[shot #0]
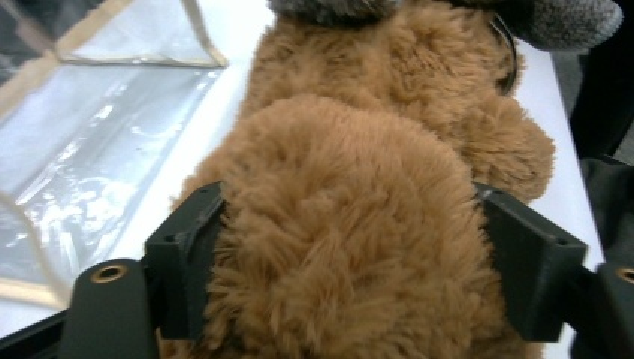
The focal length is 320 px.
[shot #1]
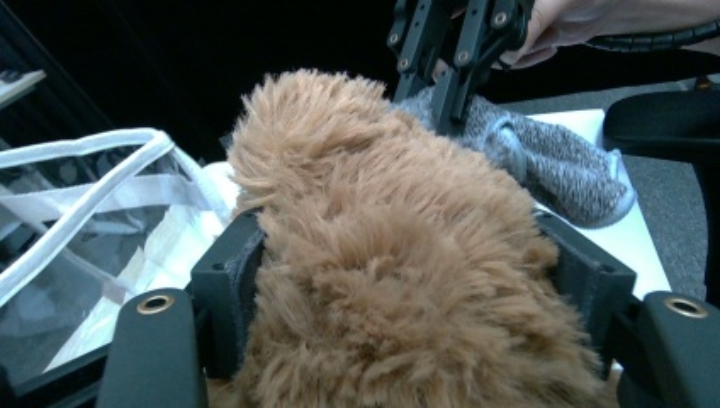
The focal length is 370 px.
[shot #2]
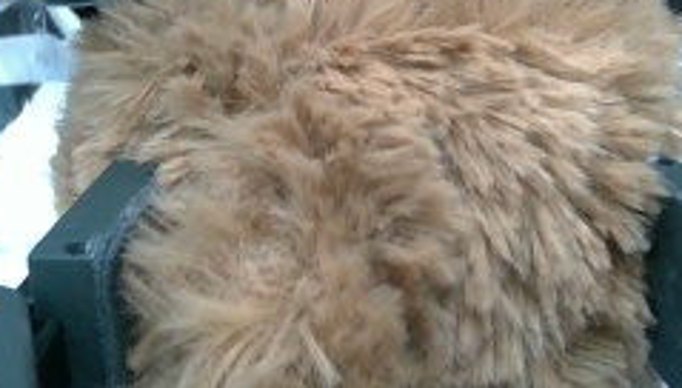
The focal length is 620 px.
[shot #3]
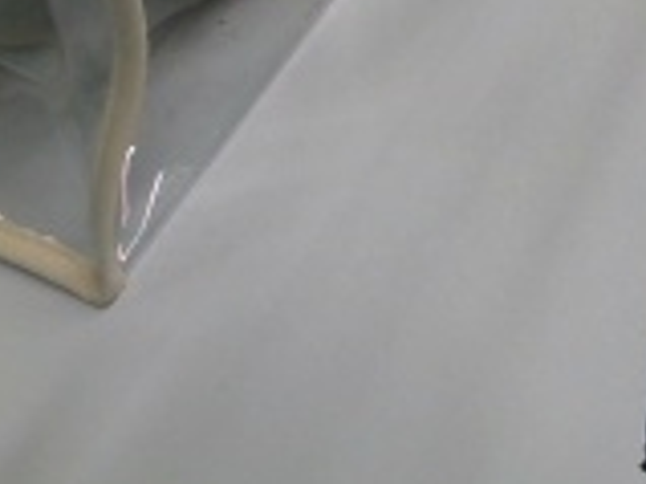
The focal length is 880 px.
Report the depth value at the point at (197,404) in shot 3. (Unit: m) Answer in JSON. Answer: {"answer_m": 0.225}
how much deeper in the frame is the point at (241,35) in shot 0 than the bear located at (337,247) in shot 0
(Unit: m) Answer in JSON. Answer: {"answer_m": 0.282}
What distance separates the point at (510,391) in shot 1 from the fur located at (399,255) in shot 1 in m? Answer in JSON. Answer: {"answer_m": 0.030}
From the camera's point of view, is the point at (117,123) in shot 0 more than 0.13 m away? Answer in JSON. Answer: {"answer": true}
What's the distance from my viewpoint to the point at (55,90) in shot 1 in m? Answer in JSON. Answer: {"answer_m": 1.362}
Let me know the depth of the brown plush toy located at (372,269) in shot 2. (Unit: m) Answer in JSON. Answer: {"answer_m": 0.074}
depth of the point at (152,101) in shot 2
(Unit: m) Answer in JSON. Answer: {"answer_m": 0.085}
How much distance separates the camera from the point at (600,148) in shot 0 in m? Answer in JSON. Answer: {"answer_m": 0.466}
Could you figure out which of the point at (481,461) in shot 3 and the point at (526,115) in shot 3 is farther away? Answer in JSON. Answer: {"answer": "point at (526,115) in shot 3"}
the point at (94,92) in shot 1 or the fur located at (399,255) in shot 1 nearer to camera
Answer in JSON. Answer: {"answer": "fur located at (399,255) in shot 1"}
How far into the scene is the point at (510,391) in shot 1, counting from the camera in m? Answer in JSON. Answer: {"answer_m": 0.064}
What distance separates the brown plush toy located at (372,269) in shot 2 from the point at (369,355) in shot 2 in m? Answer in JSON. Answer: {"answer_m": 0.010}
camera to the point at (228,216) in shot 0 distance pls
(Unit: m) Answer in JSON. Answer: {"answer_m": 0.086}
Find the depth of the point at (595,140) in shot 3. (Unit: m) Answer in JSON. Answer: {"answer_m": 0.293}
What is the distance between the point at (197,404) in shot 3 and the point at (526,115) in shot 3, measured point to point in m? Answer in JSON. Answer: {"answer_m": 0.148}
